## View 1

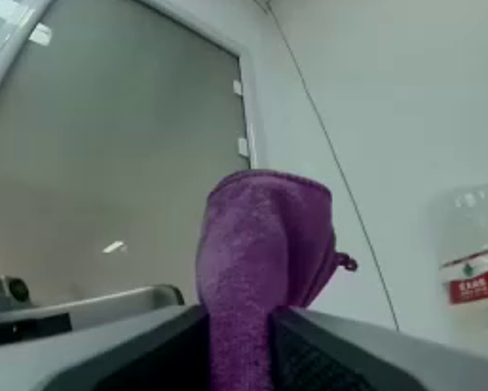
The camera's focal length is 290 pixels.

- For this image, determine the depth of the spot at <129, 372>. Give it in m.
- 0.067 m
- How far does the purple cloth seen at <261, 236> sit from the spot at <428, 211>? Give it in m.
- 0.730 m
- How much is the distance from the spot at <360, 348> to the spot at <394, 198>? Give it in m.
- 1.006 m
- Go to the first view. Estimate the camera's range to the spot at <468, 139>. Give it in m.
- 0.775 m
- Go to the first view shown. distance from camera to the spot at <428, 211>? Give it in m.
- 0.671 m
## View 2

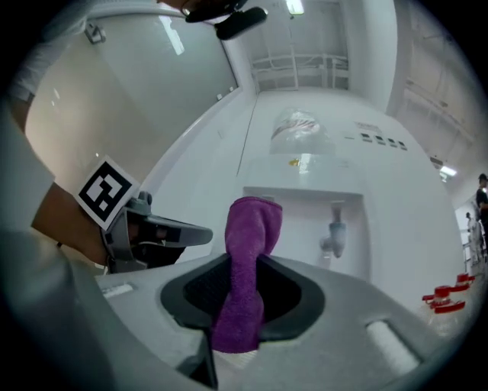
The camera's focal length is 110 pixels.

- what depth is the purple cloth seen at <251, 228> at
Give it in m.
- 0.105 m
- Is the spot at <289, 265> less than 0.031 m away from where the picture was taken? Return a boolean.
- false
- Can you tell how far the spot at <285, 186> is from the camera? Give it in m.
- 0.218 m
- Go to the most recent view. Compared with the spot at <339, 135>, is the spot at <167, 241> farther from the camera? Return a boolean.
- false
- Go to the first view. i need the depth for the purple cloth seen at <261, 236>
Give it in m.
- 0.111 m
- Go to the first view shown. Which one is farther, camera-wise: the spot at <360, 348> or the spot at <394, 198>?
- the spot at <394, 198>
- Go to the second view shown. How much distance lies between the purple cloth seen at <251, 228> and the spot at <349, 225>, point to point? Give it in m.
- 0.204 m
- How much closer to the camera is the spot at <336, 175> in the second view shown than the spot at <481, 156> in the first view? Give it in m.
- 0.541 m
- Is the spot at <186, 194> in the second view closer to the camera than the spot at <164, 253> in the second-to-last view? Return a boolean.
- true
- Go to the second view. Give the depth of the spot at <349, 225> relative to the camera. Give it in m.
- 0.169 m
